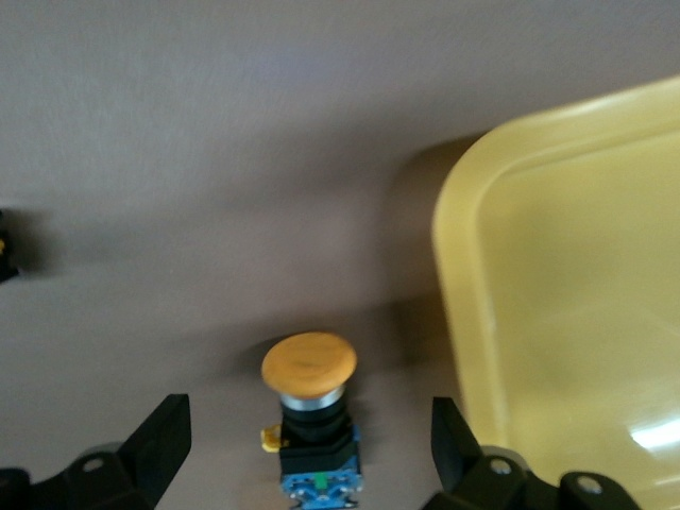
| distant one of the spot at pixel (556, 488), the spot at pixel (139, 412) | spot at pixel (139, 412) |
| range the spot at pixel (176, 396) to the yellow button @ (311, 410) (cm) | 5.3 |
